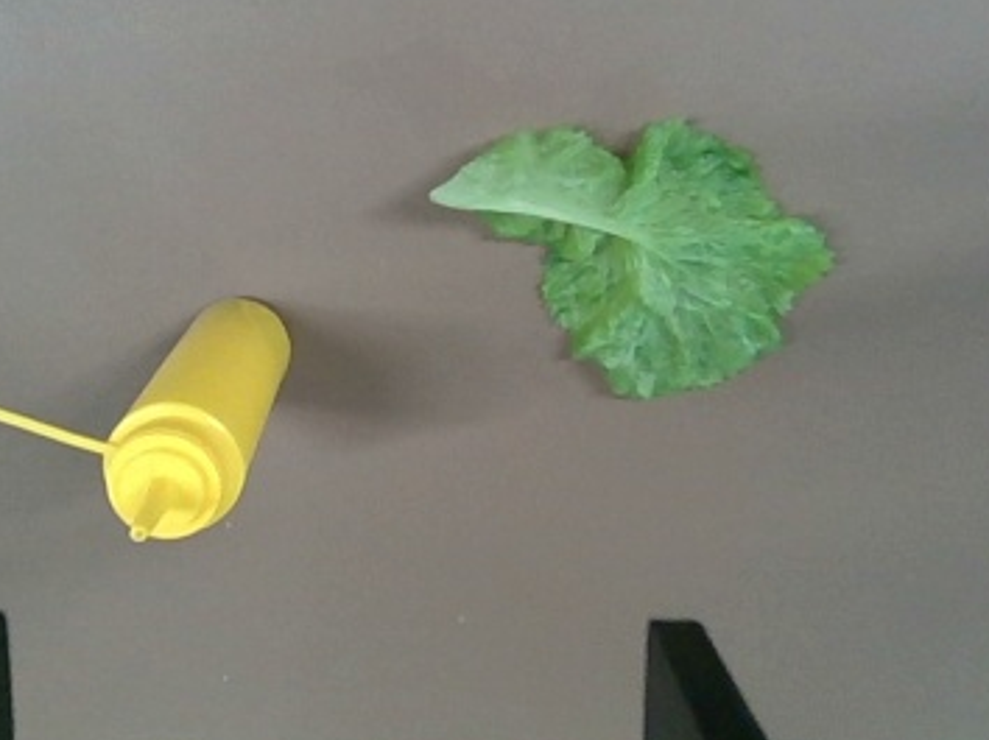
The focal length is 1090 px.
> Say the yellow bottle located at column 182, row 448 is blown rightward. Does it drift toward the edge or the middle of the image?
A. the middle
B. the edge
A
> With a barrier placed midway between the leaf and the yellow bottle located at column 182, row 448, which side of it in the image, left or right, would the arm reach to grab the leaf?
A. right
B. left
A
